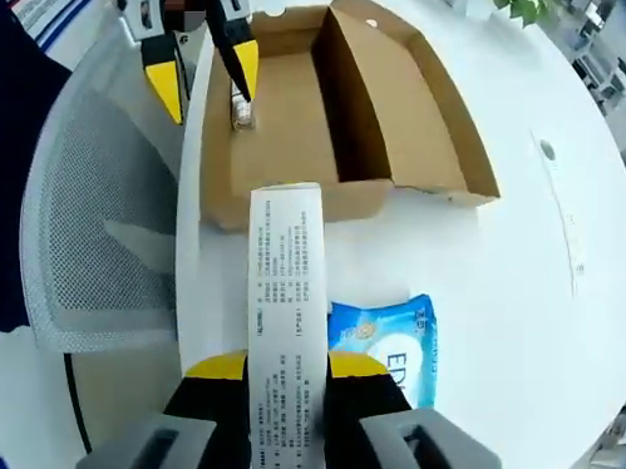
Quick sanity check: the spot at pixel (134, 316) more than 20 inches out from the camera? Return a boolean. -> False
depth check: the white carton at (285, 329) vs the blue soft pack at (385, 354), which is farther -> The blue soft pack.
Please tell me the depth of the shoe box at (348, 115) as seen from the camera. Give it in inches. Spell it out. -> Eleven inches.
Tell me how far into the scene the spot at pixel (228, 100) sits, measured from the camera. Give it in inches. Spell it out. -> Twelve inches.
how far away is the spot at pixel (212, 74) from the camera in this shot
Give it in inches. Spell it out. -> Nine inches.
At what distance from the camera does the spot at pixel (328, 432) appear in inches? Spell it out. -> Three inches.
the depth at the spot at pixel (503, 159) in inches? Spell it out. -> Twelve inches.
